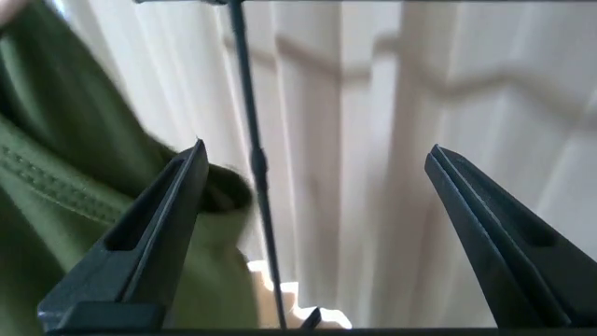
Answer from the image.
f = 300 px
1. Find the depth of the surface at (204, 133). In cm, please. Number only.
82.3
2. Which one is farther, camera-wise: the surface at (226, 112) or the surface at (423, 146)?
surface at (226, 112)
3. Is the distance from the camera to the surface at (274, 119) greater than the distance to the surface at (423, 152)? Return a boolean.
true
4. Let me know the depth of the surface at (276, 162). In cm, please. Number only.
77.7
5. In this picture, how far from the camera is the surface at (190, 15), in cm? Number only.
64.3
